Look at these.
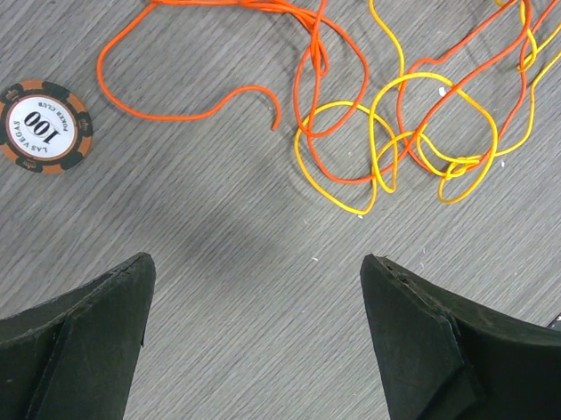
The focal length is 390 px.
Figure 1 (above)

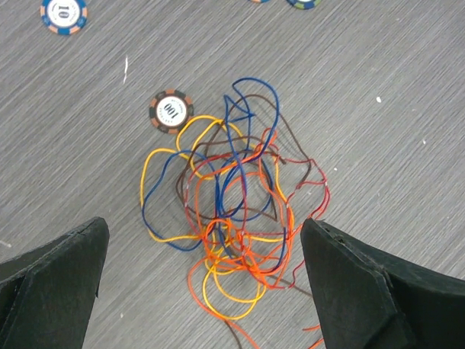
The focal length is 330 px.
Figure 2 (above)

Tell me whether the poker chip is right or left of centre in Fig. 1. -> Left.
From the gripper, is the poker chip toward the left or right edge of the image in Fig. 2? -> Left.
